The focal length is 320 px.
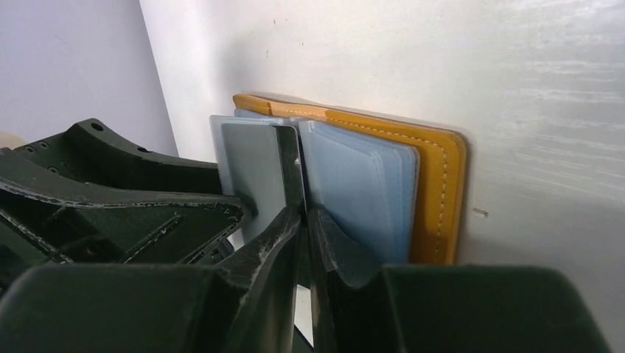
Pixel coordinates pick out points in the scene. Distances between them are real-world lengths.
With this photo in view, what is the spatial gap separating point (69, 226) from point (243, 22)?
0.456 feet

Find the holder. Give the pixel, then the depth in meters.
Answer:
(438, 184), 0.086 meters

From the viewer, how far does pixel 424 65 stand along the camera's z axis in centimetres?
8.3

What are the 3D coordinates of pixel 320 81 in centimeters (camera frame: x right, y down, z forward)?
(0.4, -3.7, 12.6)

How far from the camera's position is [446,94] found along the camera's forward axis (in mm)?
80

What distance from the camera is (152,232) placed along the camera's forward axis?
164 mm

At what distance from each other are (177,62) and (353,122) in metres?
0.318

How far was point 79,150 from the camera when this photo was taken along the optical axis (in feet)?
0.673

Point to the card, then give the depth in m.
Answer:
(254, 173), 0.170 m

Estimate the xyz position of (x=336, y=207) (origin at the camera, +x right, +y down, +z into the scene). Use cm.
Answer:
(1.1, 1.3, 12.8)

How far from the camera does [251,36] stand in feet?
0.559

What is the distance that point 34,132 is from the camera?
510 mm

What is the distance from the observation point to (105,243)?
0.161 metres

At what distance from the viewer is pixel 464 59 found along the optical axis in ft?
0.240

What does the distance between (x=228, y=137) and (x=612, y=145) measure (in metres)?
0.160

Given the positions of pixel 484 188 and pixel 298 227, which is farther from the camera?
pixel 298 227

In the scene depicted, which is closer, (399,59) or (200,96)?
(399,59)

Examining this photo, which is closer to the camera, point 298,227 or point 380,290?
point 380,290

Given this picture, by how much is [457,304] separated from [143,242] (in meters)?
0.167
